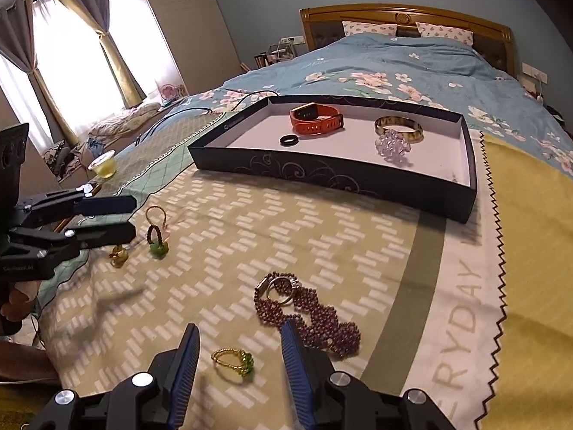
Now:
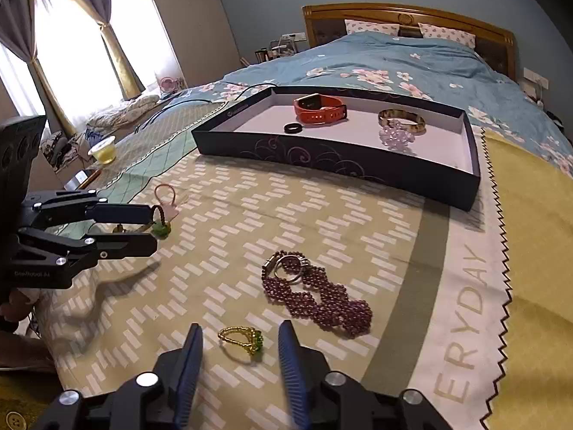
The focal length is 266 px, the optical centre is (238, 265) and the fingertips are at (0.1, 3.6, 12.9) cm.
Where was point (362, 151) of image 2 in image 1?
[356, 165]
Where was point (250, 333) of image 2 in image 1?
[241, 356]
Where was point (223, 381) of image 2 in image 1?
[216, 401]
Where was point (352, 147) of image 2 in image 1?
[345, 162]
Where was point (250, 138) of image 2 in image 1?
[245, 153]
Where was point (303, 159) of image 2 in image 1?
[298, 174]
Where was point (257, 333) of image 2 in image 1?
[247, 356]
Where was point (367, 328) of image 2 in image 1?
[355, 350]
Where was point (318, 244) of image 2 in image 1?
[310, 265]
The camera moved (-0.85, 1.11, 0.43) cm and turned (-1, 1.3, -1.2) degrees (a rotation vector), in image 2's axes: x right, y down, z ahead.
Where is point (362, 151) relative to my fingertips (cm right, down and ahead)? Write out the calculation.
In image 1: (356, 165)
Lens distortion: too large to triangulate
Depth by eye ≈ 17.7 cm
Right of the camera ≈ 9.7 cm
Down from the camera ≈ -8.9 cm
Offset = (right, down, depth) - fingertips = (9.7, -8.9, 17.7) - (0.1, 3.6, 12.9) = (9.6, -12.5, 4.8) cm
Would closing now pinch that exact spot? no
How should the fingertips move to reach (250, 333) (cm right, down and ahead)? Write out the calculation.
In image 1: (241, 356)
Lens distortion: too large to triangulate
Depth by eye ≈ 13.5 cm
Right of the camera = (x - centre x) × depth / focal length = (250 - 238) × 13.5 / 266 = 0.6 cm
Down from the camera = (y - centre y) × depth / focal length = (333 - 265) × 13.5 / 266 = 3.5 cm
Offset = (right, down, depth) - fingertips = (0.6, 3.5, 13.5) - (0.1, 3.6, 12.9) = (0.5, -0.1, 0.6) cm
Would closing now pinch that exact spot? maybe
